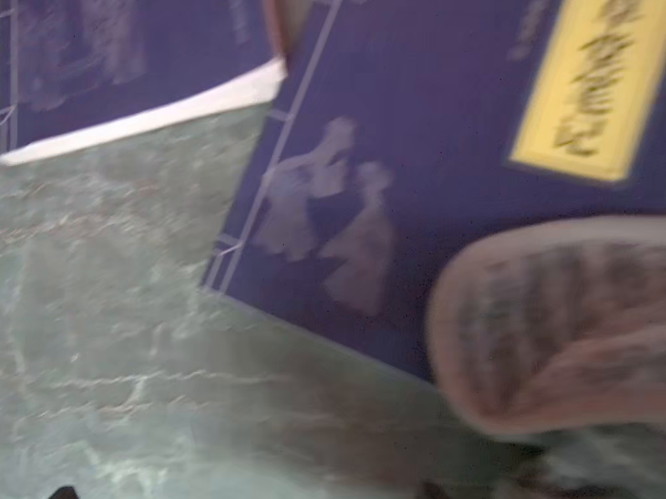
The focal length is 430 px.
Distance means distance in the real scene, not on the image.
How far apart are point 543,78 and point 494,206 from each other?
0.046 m

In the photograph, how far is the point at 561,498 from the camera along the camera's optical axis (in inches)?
5.25

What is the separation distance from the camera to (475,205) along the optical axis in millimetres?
167

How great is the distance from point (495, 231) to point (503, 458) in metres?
0.070

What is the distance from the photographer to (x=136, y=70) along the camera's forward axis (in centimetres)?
17.5

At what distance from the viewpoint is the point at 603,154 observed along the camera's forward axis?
0.167 metres

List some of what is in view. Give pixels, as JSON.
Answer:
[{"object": "grey-pink cloth", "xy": [637, 322]}]

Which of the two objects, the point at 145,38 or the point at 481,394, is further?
the point at 145,38

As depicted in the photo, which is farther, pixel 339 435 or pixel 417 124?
pixel 417 124

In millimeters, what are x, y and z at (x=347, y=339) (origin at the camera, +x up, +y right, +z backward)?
(-29, 4, -155)

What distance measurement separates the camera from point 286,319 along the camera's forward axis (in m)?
0.156

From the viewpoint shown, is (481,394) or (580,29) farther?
(580,29)

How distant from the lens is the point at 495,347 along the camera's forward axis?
0.482ft

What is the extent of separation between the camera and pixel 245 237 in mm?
162

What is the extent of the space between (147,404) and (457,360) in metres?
0.111

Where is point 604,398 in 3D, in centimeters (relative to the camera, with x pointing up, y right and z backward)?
(-3.4, 6.4, -12.0)

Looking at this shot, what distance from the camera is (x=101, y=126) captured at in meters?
0.171

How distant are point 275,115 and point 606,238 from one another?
4.64 inches
